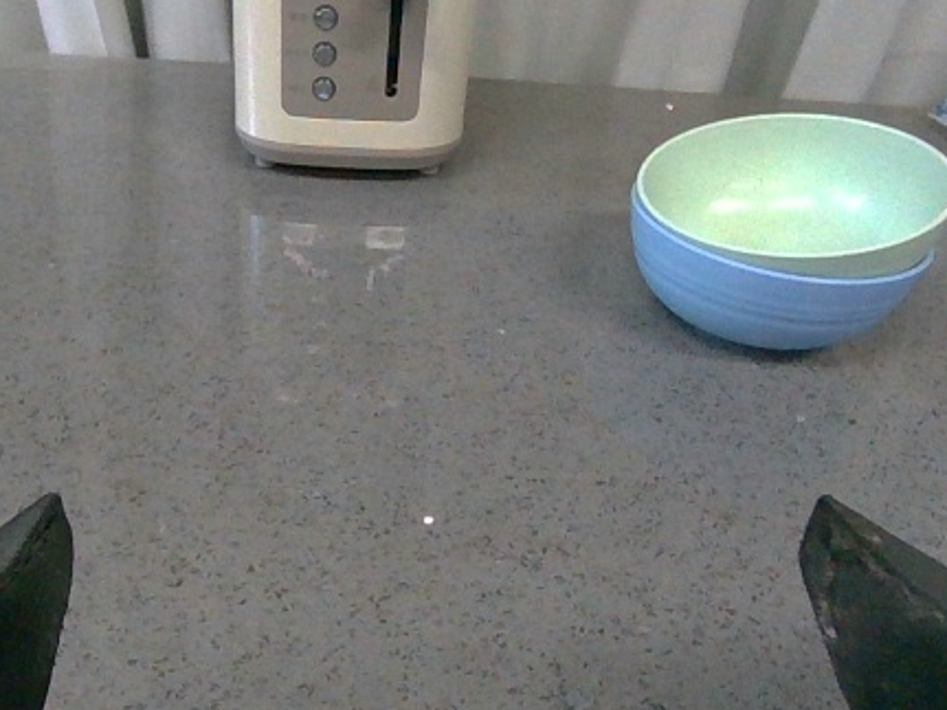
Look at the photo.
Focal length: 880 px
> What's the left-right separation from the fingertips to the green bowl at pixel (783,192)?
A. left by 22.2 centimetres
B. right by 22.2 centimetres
B
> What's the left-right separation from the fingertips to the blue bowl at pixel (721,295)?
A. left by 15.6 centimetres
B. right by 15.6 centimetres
B
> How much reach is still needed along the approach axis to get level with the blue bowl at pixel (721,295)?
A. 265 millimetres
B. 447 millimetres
A
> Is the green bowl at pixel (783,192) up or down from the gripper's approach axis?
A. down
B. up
A
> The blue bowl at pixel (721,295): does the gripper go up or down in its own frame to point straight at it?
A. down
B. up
A
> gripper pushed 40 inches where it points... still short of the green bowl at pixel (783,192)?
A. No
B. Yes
A
